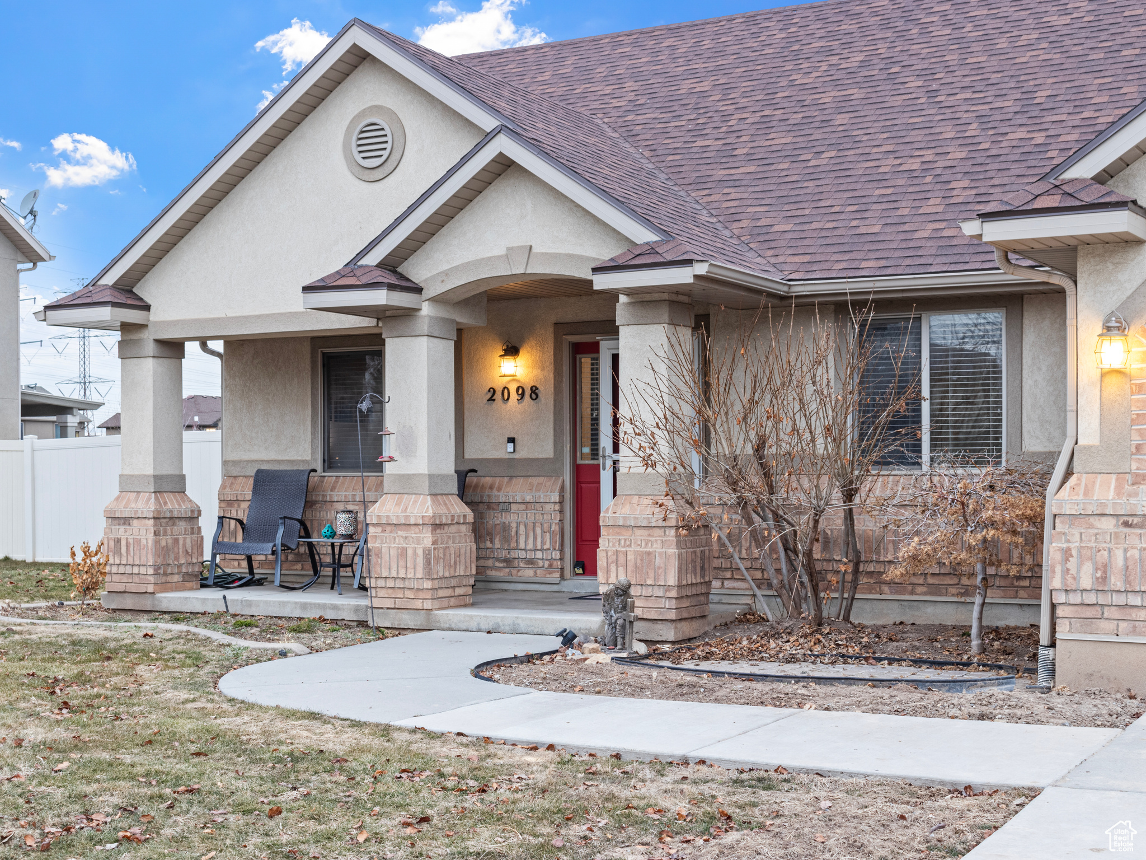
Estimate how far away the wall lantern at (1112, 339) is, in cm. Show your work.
Endpoints: (1112, 311), (1112, 368)
True span ≈ 35.7 cm
Span in the image = 368 - 311 = 57 px
Focal length ≈ 1250 px
Distance = focal length × true span / span in the image = 1250 × 35.7 / 57 = 782.9 cm
